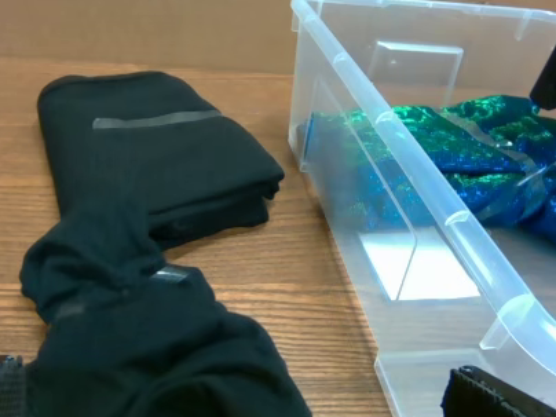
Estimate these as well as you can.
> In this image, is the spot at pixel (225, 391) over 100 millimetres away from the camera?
Yes
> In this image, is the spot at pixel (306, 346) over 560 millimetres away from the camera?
No
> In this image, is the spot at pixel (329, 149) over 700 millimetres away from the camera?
No
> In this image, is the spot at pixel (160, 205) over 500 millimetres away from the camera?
No
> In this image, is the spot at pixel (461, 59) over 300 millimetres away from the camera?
Yes
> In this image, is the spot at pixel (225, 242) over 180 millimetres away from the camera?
Yes
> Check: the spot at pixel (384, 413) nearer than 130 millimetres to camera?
No
